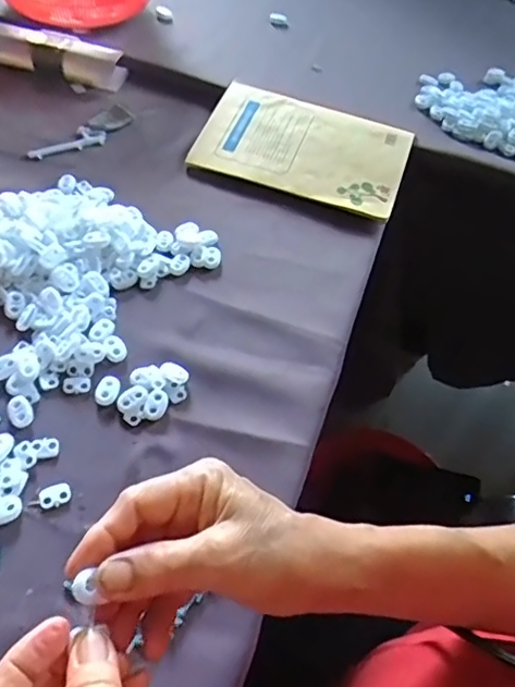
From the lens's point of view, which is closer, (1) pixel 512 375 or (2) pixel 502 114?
(2) pixel 502 114

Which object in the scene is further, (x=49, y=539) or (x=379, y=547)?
(x=49, y=539)

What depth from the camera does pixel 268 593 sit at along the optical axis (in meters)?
0.29

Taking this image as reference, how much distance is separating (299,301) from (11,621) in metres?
0.31

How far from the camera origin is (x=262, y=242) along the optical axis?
563 millimetres

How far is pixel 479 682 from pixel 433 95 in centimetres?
60.4

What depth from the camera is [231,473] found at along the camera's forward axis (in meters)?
0.31

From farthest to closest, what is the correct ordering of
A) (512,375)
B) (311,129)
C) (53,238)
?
(512,375) → (311,129) → (53,238)

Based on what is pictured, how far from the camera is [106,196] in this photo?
0.56 meters

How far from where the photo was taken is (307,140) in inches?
24.80

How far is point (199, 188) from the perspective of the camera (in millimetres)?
595

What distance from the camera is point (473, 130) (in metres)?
0.67

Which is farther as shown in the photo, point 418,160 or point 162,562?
point 418,160

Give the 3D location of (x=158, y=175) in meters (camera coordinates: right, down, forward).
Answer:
(-0.098, -0.165, 0.595)

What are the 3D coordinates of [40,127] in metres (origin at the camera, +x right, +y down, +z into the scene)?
(-0.225, -0.224, 0.624)

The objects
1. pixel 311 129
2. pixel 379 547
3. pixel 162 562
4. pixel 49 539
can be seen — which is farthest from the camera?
pixel 311 129

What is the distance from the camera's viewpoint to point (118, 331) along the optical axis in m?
0.48

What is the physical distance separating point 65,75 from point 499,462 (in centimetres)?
93.4

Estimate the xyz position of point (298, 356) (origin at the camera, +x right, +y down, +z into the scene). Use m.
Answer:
(0.033, 0.010, 0.488)

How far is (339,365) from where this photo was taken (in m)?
0.49

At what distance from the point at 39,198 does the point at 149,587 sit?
383 millimetres

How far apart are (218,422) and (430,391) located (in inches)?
28.34

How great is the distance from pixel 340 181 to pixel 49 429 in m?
0.36
